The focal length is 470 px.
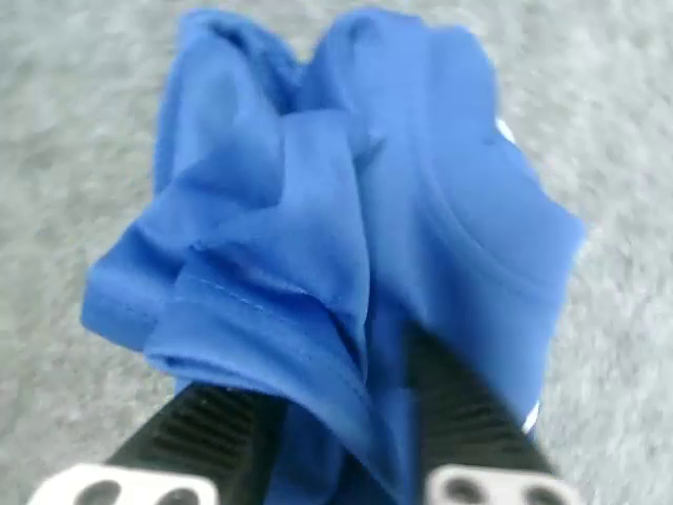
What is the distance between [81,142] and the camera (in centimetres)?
11.4

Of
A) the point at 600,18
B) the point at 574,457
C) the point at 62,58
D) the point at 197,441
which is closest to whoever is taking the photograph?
the point at 197,441

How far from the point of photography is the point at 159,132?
0.374 feet

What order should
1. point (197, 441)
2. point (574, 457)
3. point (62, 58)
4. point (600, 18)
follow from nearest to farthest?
point (197, 441) < point (62, 58) < point (600, 18) < point (574, 457)

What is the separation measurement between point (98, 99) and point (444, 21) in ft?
0.292

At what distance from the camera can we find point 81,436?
0.427 feet

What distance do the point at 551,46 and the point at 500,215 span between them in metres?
0.053

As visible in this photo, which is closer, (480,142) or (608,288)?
(480,142)

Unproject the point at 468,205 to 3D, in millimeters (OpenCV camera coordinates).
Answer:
(30, -12, 118)

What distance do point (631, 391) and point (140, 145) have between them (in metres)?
0.174

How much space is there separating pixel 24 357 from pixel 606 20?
0.183 meters

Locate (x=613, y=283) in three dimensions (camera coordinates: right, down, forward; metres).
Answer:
(0.087, 0.010, 0.155)

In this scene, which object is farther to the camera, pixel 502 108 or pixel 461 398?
pixel 502 108

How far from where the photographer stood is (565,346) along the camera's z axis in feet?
0.512

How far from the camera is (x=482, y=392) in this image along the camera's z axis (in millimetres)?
101

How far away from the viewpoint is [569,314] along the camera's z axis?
154 mm

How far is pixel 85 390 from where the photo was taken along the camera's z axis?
0.419 feet

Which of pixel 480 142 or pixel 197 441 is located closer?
pixel 197 441

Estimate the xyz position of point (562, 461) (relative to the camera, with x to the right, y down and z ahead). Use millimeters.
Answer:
(75, 72, 165)

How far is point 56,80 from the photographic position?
0.362ft

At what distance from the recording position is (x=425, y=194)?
11.6cm

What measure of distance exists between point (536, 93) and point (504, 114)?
0.011 meters

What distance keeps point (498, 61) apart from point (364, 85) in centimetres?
4.6
